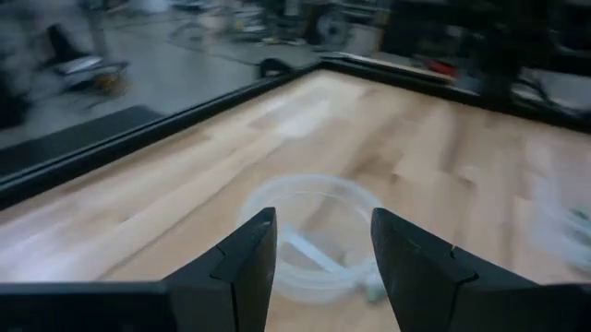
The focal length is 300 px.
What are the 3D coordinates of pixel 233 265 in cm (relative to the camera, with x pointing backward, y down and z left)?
(-6.5, 2.1, 1.4)

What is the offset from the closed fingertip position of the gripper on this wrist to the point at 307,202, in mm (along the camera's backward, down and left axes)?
(-238, 20, 0)

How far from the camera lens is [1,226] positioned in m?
0.283

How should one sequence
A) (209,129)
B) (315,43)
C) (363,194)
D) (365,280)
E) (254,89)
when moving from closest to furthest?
1. (365,280)
2. (363,194)
3. (209,129)
4. (254,89)
5. (315,43)

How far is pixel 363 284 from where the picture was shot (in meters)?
0.262

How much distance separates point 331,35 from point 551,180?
3280 mm

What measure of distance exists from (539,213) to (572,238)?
0.042 m

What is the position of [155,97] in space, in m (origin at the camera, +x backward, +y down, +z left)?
(-2.346, -0.562, 1.125)

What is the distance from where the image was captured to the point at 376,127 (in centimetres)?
53.8

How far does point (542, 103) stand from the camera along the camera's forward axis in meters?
0.580

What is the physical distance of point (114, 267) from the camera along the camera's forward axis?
0.841 ft

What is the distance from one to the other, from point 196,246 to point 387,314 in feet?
0.587

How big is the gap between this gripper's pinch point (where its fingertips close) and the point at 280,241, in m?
0.196

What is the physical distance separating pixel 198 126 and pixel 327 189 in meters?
0.239

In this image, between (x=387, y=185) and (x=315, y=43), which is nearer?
(x=387, y=185)

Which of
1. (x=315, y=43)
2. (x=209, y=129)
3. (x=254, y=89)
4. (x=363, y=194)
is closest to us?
(x=363, y=194)

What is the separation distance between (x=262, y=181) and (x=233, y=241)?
0.987ft

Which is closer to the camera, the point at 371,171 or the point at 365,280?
the point at 365,280

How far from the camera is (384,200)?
14.39 inches

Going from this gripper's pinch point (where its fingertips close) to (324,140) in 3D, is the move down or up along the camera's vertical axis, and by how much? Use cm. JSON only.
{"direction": "up", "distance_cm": 6.4}

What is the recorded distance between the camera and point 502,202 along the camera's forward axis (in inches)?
15.23

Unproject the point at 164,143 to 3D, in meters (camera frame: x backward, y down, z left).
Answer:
(-0.426, -0.036, 0.191)

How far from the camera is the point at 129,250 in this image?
0.273 metres

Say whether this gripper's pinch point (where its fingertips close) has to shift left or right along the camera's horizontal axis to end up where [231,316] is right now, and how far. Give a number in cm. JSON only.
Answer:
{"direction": "left", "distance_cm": 2.3}

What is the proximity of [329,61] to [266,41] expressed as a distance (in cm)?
316.7

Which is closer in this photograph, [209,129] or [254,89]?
[209,129]

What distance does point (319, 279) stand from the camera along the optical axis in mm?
262
